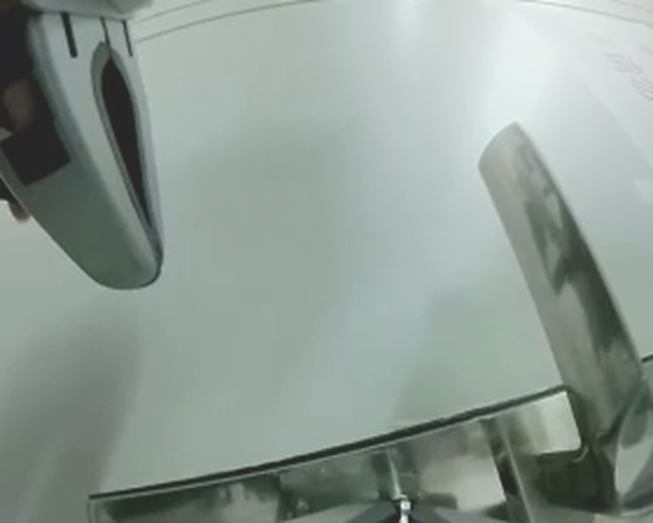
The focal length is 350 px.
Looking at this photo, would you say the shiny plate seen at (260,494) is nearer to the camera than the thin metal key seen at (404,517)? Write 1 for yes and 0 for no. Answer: 0
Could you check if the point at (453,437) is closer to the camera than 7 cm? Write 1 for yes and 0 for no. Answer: 0
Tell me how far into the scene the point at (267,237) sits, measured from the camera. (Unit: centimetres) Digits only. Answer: 19.5
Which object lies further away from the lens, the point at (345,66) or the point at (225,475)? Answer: point at (345,66)
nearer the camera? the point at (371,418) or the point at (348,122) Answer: point at (371,418)
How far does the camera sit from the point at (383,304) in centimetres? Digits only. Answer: 16.4
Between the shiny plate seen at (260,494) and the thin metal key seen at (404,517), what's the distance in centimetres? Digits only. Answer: 6.5
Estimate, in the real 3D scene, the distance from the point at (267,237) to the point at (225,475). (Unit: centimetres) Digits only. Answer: 11.9
